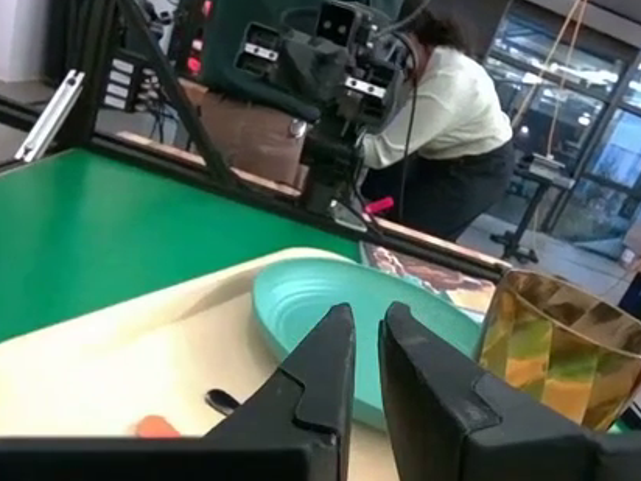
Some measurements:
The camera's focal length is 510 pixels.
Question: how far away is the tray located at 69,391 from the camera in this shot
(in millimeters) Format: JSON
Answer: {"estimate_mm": 303}

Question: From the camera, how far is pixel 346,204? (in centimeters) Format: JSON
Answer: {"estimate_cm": 77}

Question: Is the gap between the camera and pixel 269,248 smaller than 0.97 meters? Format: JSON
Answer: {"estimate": true}

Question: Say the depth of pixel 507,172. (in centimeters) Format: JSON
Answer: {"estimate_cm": 153}

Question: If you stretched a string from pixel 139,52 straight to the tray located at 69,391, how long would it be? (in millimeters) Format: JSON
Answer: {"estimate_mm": 537}

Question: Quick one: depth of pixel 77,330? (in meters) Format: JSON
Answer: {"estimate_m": 0.33}

